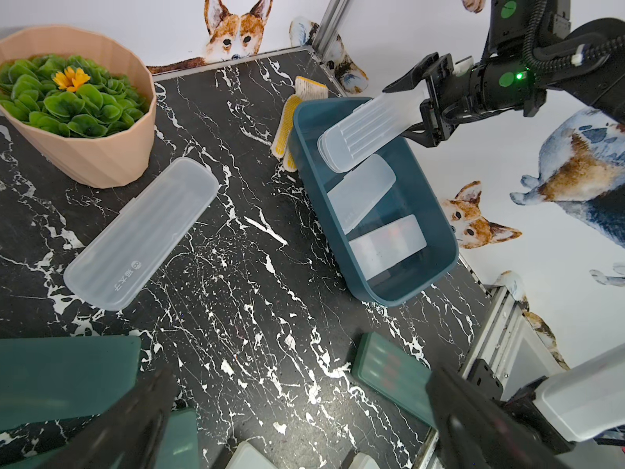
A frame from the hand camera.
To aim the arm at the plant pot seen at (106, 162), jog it 0.22 m to the left and 0.02 m up.
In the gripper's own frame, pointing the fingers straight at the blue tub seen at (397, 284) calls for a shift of 0.16 m to the right and 0.20 m down.
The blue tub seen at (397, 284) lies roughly 0.41 m from the fingertips.
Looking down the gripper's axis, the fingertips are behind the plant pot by 0.23 m.
